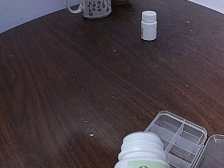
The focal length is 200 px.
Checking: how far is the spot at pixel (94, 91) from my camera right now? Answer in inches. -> I'd estimate 12 in.
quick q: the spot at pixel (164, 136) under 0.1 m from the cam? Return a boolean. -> false
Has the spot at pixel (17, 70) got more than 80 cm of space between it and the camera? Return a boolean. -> false
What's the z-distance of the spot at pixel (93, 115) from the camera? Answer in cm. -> Maybe 26 cm.
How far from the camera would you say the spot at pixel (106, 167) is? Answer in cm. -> The camera is 20 cm from the spot at pixel (106, 167).
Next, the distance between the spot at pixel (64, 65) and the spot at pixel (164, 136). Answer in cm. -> 23 cm or so.
